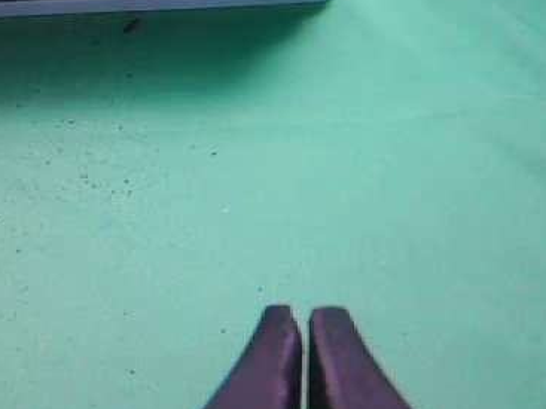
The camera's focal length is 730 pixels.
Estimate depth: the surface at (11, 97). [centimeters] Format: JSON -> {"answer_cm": 41.8}
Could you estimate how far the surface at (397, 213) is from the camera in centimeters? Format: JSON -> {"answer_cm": 31.7}
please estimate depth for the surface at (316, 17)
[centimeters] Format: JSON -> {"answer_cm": 45.7}
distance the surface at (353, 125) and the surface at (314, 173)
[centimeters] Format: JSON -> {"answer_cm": 4.1}
